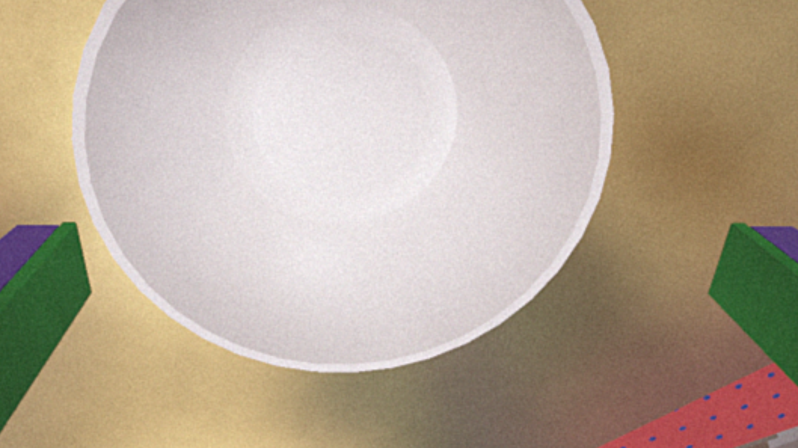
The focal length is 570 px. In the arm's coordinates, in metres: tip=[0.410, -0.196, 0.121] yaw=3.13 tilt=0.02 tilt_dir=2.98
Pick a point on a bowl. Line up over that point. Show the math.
Bowl: pixel (343, 121)
Where the gripper would land: (365, 92)
Offset right in the image ≈ -0.006 m
Offset up in the image ≈ -0.009 m
Image right, in the arm's axes = (cos(yaw), sin(yaw)) = (cos(3.13), sin(3.13)) = (-1.000, 0.012)
Image up, in the arm's axes = (-sin(yaw), cos(yaw)) = (-0.012, -1.000)
Move = offset right × image right + offset up × image up = -0.006 × (-1.000, 0.012) + (-0.009) × (-0.012, -1.000) = (0.006, 0.009) m
Target = tip + move = (0.410, -0.196) + (0.006, 0.009) = (0.416, -0.187) m
Length of the move = √(0.006² + 0.009²) = 0.011 m
Lined up before moving (within 0.02 m)? 0.011 < 0.02, so yes
